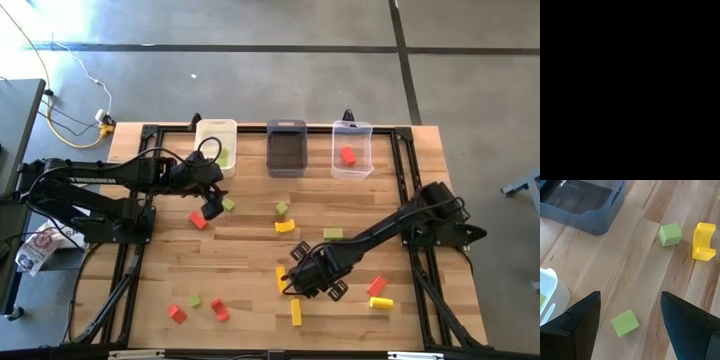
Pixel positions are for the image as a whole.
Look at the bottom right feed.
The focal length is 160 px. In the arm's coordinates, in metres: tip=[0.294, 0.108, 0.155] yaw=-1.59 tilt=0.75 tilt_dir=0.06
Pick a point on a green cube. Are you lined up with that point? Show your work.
Green cube: at (625, 323)
Going straight down, the gripper lands at: (632, 321)
Error right in the picture: about -0.011 m
Error up in the picture: about -0.002 m
Picture right, in the arm's axes = (cos(yaw), sin(yaw)) = (cos(-1.59), sin(-1.59)) = (-0.019, -1.000)
Picture up, in the arm's axes = (-sin(yaw), cos(yaw)) = (1.000, -0.019)
Move = error right * picture right + error up * picture up = -0.011 * (-0.019, -1.000) + (-0.002) * (1.000, -0.019) = (-0.002, 0.011) m
Target = tip + move = (0.294, 0.108) + (-0.002, 0.011) = (0.292, 0.119) m
Length of the move = sqrt((-0.002)^2 + 0.011^2) = 0.011 m
Lined up (within 0.02 m)? 0.011 < 0.02, so yes
